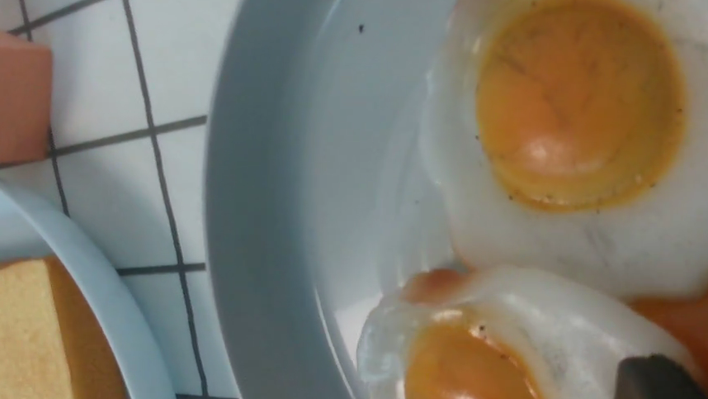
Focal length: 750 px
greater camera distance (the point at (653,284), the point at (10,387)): the point at (10,387)
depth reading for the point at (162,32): 22.0 cm
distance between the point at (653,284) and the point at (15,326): 20.0 cm
